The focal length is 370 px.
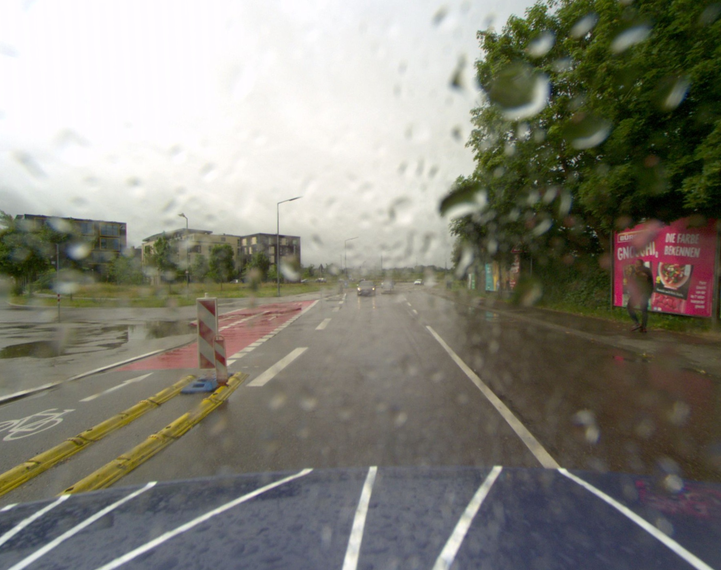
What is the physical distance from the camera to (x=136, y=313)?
64.8ft

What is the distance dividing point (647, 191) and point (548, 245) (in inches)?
293

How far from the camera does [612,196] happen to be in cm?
768

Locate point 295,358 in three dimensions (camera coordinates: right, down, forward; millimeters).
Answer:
(-1315, 1530, 7720)

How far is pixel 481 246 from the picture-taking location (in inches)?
747

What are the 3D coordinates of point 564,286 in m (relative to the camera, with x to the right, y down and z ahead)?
(8.74, 0.05, 15.35)

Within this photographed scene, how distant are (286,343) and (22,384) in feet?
16.4

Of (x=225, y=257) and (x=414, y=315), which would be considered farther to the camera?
(x=225, y=257)

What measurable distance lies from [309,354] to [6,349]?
8.25 m

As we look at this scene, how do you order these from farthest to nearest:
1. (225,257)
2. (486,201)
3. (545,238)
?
(225,257), (486,201), (545,238)

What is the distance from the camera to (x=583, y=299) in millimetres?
13632

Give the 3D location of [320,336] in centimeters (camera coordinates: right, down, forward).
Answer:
(-112, 149, 1076)

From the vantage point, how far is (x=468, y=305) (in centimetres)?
2094

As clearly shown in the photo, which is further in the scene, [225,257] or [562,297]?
[225,257]

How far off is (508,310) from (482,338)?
782cm

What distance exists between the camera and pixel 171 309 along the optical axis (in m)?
22.0

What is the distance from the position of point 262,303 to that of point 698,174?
24.1 m

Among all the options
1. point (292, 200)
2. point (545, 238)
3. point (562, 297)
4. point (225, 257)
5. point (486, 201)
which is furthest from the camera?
point (225, 257)

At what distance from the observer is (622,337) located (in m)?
9.05

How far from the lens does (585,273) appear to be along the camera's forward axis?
1386 centimetres

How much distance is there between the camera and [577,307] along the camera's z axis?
13.7 meters

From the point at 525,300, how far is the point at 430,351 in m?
12.2

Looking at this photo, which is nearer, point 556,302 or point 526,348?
point 526,348
